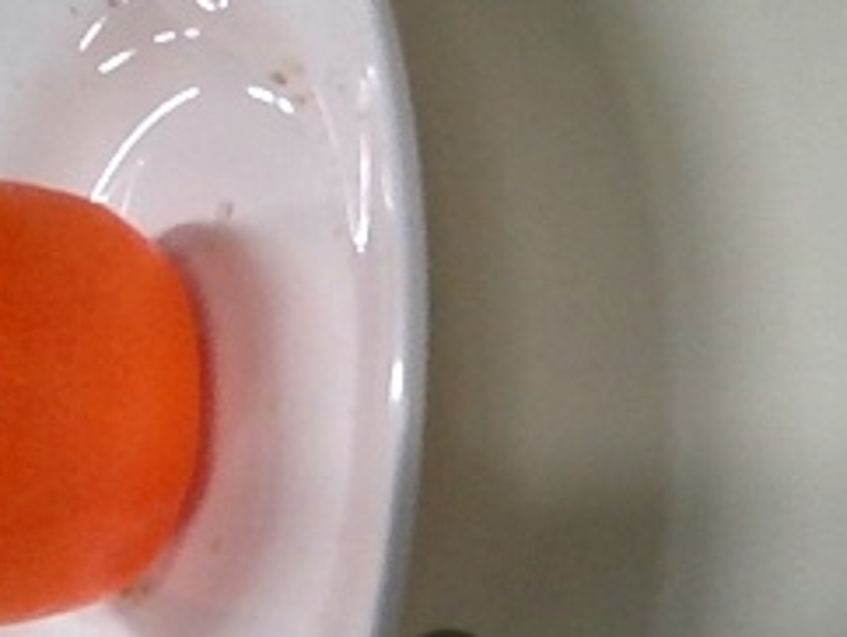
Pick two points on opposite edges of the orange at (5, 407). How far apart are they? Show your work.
Physical span ≈ 7.0 cm
Edge pixels: (5, 180), (5, 624)
Apparent span = 624 − 180 = 444 px
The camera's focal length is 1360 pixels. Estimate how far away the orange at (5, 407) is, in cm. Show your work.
Depth = focal length × physical span / apparent span = 1360 × 7.0 / 444 = 21.4 cm
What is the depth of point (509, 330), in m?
0.172
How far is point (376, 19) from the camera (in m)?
0.152
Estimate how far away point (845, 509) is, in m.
0.126
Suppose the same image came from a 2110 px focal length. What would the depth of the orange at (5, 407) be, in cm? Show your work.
Depth = focal length × physical span / apparent span = 2110 × 7.0 / 444 = 33.3 cm
